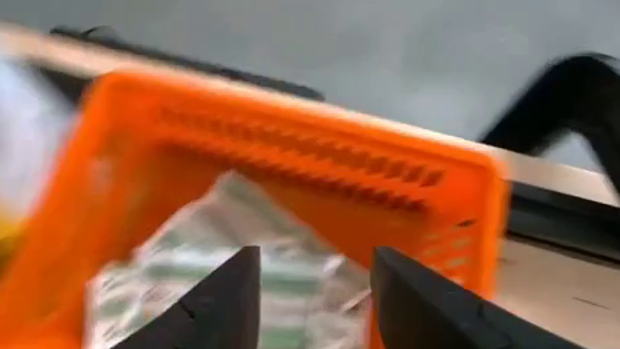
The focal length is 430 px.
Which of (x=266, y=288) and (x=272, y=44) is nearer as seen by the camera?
(x=266, y=288)

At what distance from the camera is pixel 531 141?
0.742ft

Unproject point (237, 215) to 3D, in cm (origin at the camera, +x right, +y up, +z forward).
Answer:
(-3.3, -1.8, 19.3)

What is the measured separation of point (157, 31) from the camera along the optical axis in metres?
1.190

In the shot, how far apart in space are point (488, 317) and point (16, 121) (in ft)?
0.463

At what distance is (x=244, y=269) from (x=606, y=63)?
175 mm

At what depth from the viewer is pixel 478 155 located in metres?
0.152

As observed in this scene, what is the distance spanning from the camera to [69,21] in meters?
1.183

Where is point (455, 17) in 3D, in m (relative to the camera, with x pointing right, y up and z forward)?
(0.404, 0.436, 1.250)

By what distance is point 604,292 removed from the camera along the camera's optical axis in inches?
7.55

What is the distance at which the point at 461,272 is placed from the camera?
0.150 metres

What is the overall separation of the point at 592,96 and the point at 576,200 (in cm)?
4.4

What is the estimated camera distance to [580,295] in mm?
191

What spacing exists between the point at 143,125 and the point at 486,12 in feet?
4.238

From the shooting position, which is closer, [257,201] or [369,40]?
[257,201]

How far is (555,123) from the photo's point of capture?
0.212m

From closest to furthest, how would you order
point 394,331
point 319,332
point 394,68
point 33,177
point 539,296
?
point 394,331 < point 33,177 < point 319,332 < point 539,296 < point 394,68

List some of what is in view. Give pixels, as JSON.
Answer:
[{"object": "red-orange mesh basket", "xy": [286, 148]}]
